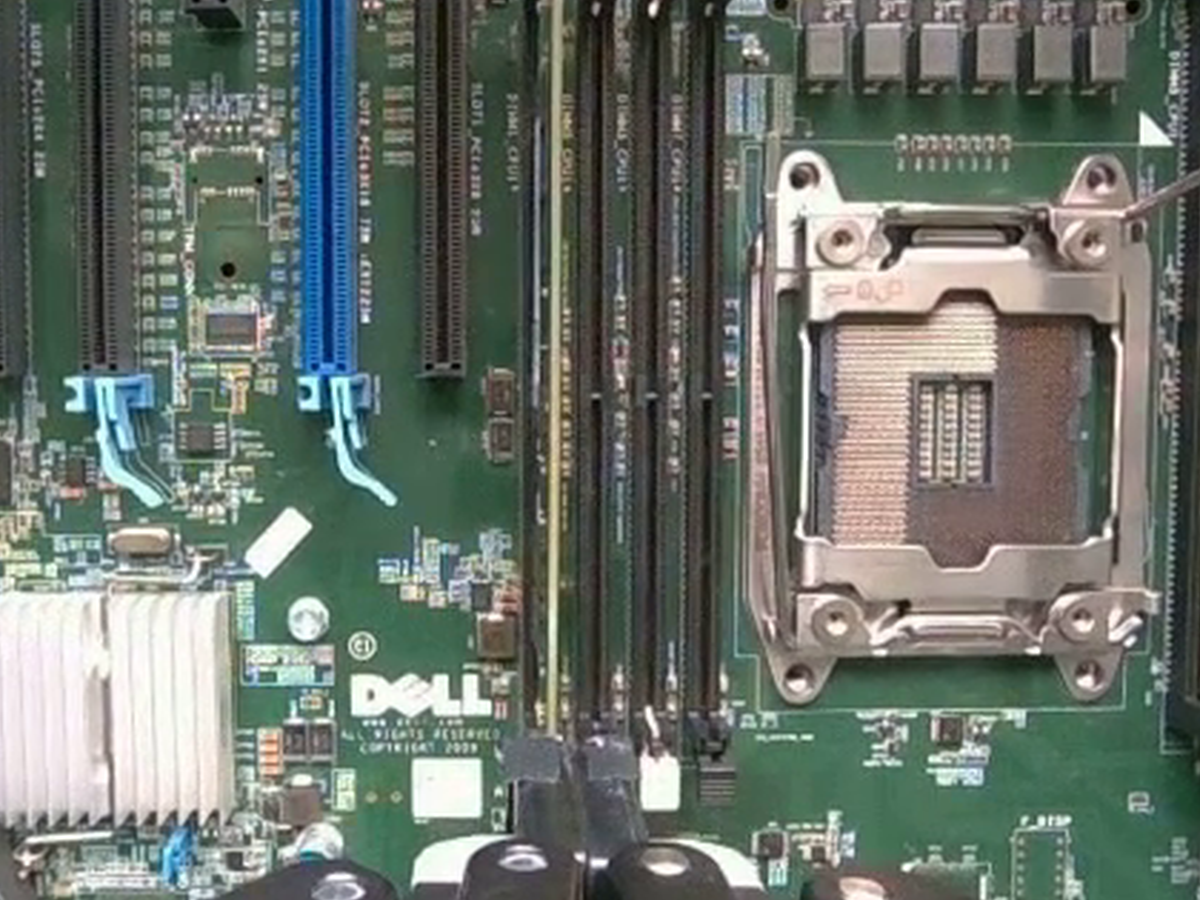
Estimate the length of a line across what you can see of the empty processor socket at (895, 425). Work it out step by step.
Actual size ≈ 7.8 cm
Opposite edges: (750, 425), (1150, 425)
Size in pixels = 1150 − 750 = 400 px
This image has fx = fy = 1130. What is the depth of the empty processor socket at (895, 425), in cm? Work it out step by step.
Depth = focal length × actual size ÷ size in pixels = 1130 × 7.8 ÷ 400 = 22.0 cm
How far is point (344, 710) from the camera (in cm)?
21.8
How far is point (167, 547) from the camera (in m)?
0.214
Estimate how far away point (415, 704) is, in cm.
21.8
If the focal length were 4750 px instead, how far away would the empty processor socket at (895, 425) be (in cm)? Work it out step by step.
Depth = focal length × actual size ÷ size in pixels = 4750 × 7.8 ÷ 400 = 92.6 cm
